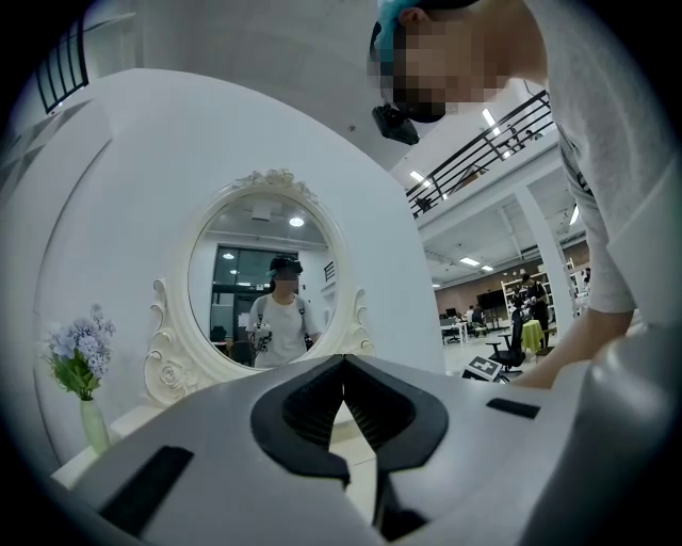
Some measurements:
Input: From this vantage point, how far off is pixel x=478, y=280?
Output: Pixel x=478, y=280 sits about 525 cm away.
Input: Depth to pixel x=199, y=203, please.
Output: I'd estimate 38 cm.
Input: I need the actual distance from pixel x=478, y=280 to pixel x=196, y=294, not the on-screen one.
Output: Around 767 cm, point to point.
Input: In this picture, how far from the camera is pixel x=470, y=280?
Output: Roughly 546 cm.
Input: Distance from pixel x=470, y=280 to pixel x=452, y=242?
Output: It comes to 373 cm.
